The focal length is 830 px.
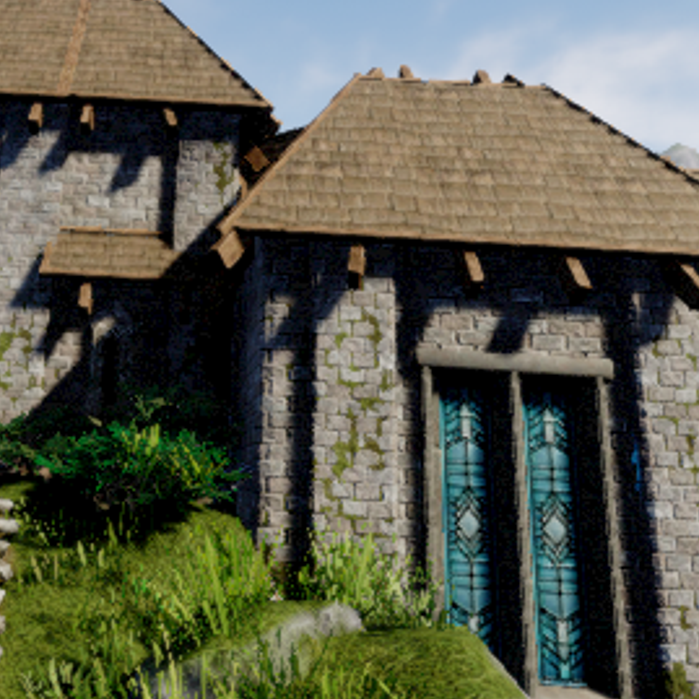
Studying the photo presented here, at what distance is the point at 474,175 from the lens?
11.4 metres

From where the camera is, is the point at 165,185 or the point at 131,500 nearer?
the point at 131,500

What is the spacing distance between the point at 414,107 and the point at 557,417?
15.6ft

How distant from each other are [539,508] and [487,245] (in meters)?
3.13

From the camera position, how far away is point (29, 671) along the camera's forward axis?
23.2 feet

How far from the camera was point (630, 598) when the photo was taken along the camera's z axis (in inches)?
423

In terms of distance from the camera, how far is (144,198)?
43.2ft

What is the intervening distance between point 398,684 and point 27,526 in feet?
16.5

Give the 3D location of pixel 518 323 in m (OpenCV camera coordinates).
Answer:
(1.95, -0.40, 10.98)

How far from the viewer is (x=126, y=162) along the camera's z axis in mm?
13188

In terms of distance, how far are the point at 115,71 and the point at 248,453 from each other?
22.9 feet

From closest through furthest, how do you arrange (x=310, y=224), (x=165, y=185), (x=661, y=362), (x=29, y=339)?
(x=310, y=224) → (x=661, y=362) → (x=29, y=339) → (x=165, y=185)

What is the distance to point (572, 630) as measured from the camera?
10695mm

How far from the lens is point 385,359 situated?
10.3 meters

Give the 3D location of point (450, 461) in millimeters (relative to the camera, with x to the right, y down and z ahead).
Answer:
(1087, 1254, 10675)

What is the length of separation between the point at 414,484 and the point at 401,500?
0.79 feet

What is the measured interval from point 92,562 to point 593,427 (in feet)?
19.9

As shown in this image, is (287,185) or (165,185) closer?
(287,185)

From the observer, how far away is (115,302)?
41.9ft

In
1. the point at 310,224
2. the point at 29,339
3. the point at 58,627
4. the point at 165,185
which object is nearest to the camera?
the point at 58,627

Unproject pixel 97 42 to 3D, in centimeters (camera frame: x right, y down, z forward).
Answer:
(-448, -553, 1386)

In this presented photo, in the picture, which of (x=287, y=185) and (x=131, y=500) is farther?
(x=287, y=185)

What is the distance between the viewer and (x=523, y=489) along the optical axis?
10.6 meters
